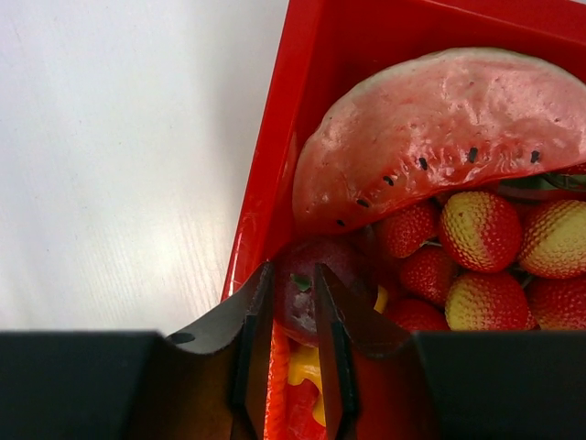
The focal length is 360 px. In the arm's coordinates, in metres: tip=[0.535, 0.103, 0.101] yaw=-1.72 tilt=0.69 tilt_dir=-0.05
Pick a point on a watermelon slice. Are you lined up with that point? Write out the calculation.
Watermelon slice: at (439, 138)
Going straight down, the gripper lands at: (294, 262)
Error right in the image ≈ 0.066 m
Error up in the image ≈ 0.053 m
Image right, in the arm's axes = (cos(yaw), sin(yaw)) = (cos(-1.72), sin(-1.72)) = (-0.149, -0.989)
Image up, in the arm's axes = (-sin(yaw), cos(yaw)) = (0.989, -0.149)
Move = error right × image right + error up × image up = 0.066 × (-0.149, -0.989) + 0.053 × (0.989, -0.149) = (0.043, -0.073) m
Goal = tip + move = (0.535, 0.103) + (0.043, -0.073) = (0.578, 0.030) m
Distance to move = √(0.043² + (-0.073)²) = 0.085 m
Lined up (within 0.02 m)? 0.085 ≥ 0.02, so no
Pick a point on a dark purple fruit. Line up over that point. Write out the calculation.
Dark purple fruit: at (298, 302)
Going straight down, the gripper lands at: (294, 262)
Error right in the image ≈ 0.003 m
Error up in the image ≈ -0.017 m
Image right, in the arm's axes = (cos(yaw), sin(yaw)) = (cos(-1.72), sin(-1.72)) = (-0.149, -0.989)
Image up, in the arm's axes = (-sin(yaw), cos(yaw)) = (0.989, -0.149)
Move = error right × image right + error up × image up = 0.003 × (-0.149, -0.989) + (-0.017) × (0.989, -0.149) = (-0.017, 0.000) m
Goal = tip + move = (0.535, 0.103) + (-0.017, 0.000) = (0.518, 0.103) m
Distance to move = √((-0.017)² + 0.000²) = 0.017 m
Lined up to begin with (within 0.02 m)? 0.017 < 0.02, so yes
